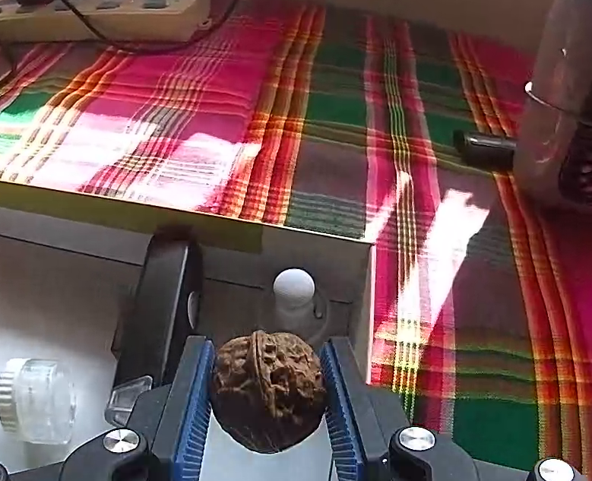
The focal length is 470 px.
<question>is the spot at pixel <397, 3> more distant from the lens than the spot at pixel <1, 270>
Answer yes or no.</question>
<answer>Yes.</answer>
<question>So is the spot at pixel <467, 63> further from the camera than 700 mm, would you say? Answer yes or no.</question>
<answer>No.</answer>
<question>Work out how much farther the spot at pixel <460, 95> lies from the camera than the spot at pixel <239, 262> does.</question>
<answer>148 mm.</answer>
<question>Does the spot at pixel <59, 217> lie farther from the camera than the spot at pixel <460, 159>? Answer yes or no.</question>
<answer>No.</answer>
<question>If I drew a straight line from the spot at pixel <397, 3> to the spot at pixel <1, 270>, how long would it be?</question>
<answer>393 mm.</answer>
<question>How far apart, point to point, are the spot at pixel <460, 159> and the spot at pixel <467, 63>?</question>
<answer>149 mm.</answer>
